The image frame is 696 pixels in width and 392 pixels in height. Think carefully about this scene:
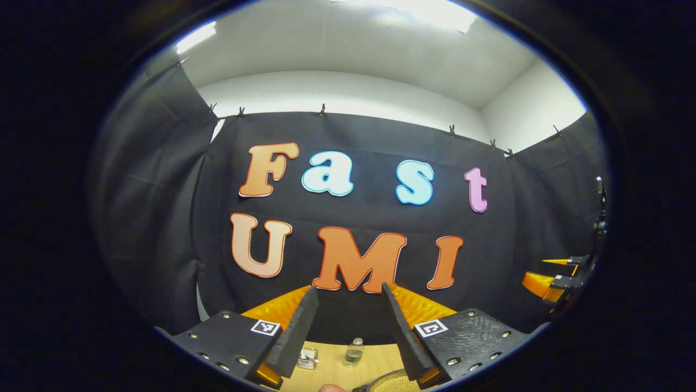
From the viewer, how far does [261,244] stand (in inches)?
19.86
